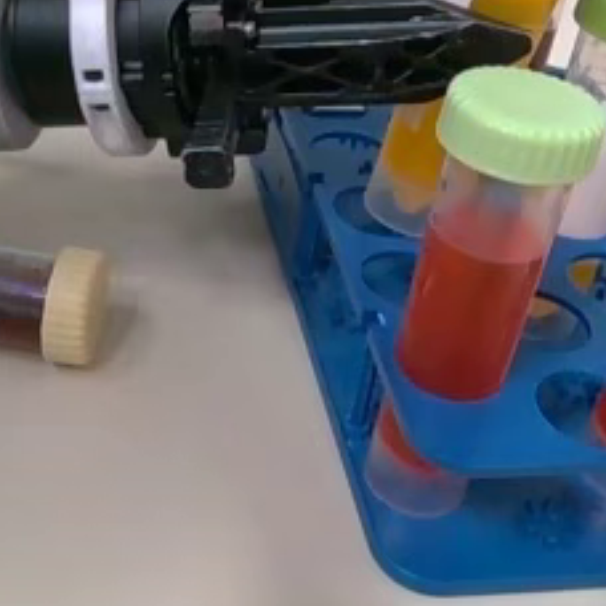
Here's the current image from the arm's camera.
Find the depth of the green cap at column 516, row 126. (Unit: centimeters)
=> The depth is 20.3 centimeters.
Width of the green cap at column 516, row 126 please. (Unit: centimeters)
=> About 3.1 centimeters across.
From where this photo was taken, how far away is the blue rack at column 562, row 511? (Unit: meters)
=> The blue rack at column 562, row 511 sits about 0.261 meters away.
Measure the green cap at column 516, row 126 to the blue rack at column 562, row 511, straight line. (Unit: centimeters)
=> Looks like 11.0 centimeters.
